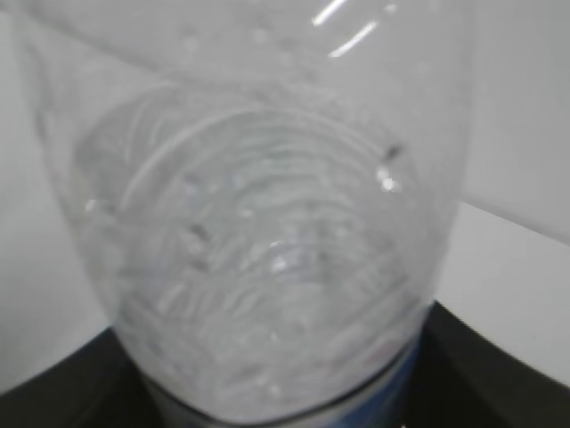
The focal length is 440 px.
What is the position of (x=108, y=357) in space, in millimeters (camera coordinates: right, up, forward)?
(-32, -28, 78)

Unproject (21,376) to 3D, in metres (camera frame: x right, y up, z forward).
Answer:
(-0.159, -0.107, 0.263)

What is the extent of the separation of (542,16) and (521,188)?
0.582ft

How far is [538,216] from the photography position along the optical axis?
0.477m

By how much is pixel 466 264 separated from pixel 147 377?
1.286 feet

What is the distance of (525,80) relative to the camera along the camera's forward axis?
15.66 inches

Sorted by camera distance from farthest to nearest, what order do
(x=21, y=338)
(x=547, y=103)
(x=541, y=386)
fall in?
(x=547, y=103) → (x=21, y=338) → (x=541, y=386)

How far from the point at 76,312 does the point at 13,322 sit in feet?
0.120

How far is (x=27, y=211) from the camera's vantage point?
1.154ft

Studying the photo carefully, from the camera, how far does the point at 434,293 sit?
0.385m

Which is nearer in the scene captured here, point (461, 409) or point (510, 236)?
point (461, 409)

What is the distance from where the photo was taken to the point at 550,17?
0.360 m

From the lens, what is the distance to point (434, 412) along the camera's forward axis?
0.283 feet

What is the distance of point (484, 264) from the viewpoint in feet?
1.411

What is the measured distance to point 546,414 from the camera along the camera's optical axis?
6.0cm

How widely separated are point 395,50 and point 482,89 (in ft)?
0.369

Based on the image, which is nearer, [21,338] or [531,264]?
[21,338]

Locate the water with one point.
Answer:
[267, 267]
